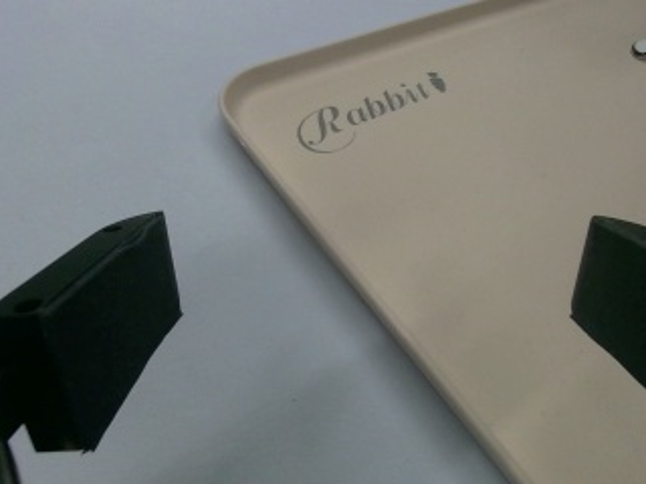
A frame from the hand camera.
i need the depth for the tray located at (481, 182)

20.3 centimetres.

How far off is the tray located at (481, 182) from pixel (160, 91)?

17.5 centimetres.

Calculate the distance from pixel (212, 57) to pixel (212, 67).

1.0 centimetres.

Order pixel (303, 313) and pixel (148, 119) by distance to the camera: which is closest?

Pixel (303, 313).

Give me the depth of pixel (212, 57).

26.2 centimetres.

Is pixel (128, 303) nearer the camera than pixel (160, 91), or is it the reverse?

Pixel (128, 303).

depth from camera for pixel (212, 67)

25.6 centimetres.

Depth reading at pixel (398, 287)?

16.8 centimetres.

